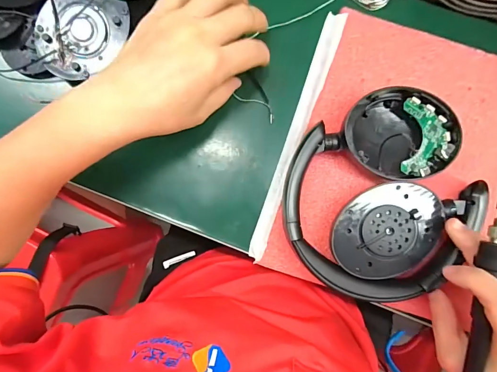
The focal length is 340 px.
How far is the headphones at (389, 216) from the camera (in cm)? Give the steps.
Edge pixels: (384, 88), (384, 303)
Actual size ≈ 18.0 cm
Apparent size = 303 − 88 = 215 px
Distance from the camera = focal length × actual size ÷ apparent size = 340 × 18.0 ÷ 215 = 28.5 cm
